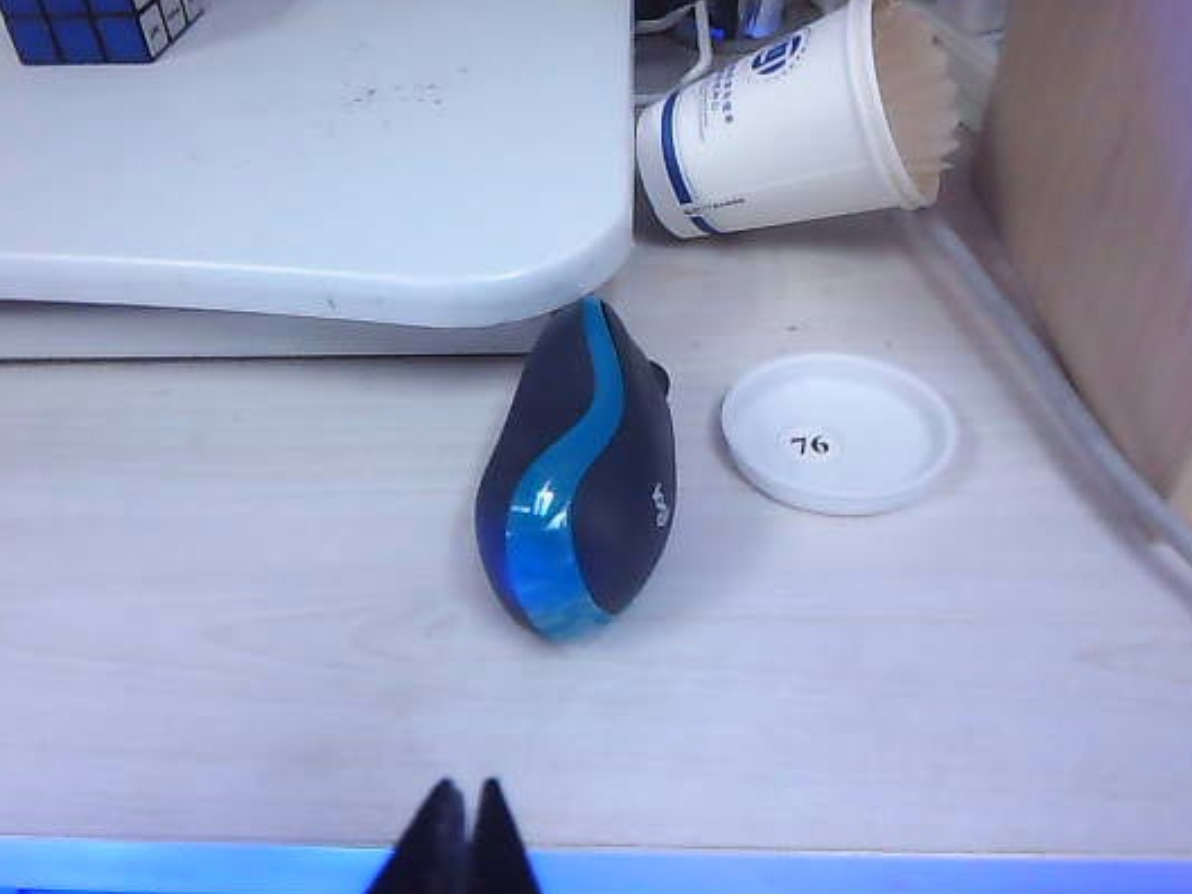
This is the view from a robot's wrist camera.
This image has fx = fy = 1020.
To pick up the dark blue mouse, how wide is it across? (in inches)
1.9 inches.

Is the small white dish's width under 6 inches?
Yes.

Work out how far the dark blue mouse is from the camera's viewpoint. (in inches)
9.6 inches.

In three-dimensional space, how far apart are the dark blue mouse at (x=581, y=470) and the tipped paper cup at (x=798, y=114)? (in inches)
6.6 inches.

